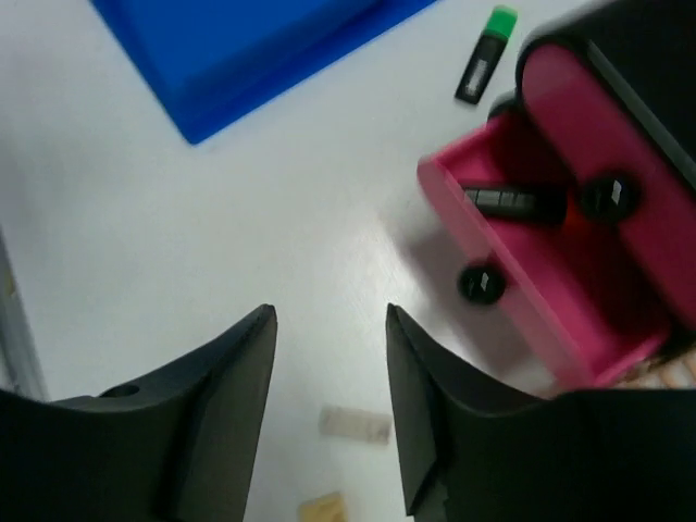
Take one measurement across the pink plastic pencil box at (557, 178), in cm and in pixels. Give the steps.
Physical size ≈ 20.2 cm
Edges: (557, 26), (557, 377)
Size in the image = 377 - 26 = 351 px
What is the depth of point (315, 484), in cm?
32.3
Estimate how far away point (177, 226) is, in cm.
37.8
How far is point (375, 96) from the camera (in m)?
0.41
